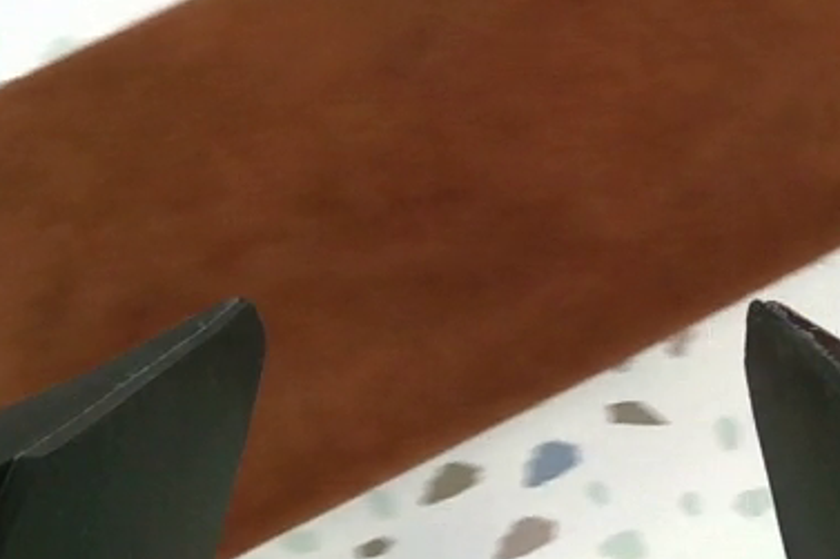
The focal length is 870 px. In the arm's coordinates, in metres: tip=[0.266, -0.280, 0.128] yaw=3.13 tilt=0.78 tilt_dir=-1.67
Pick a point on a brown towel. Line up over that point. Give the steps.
Brown towel: pixel (535, 114)
Going straight down, the gripper lands at: (484, 236)
Error right in the picture ≈ 0.015 m
Error up in the picture ≈ 0.036 m
Picture right, in the arm's axes = (cos(yaw), sin(yaw)) = (cos(3.13), sin(3.13)) = (-1.000, 0.012)
Picture up, in the arm's axes = (-sin(yaw), cos(yaw)) = (-0.012, -1.000)
Move = error right × picture right + error up × picture up = 0.015 × (-1.000, 0.012) + 0.036 × (-0.012, -1.000) = (-0.015, -0.036) m
New position = tip + move = (0.266, -0.280) + (-0.015, -0.036) = (0.251, -0.316) m
Distance to move = √((-0.015)² + (-0.036)²) = 0.039 m
Lined up to begin with (within 0.02 m)? 0.039 ≥ 0.02, so no
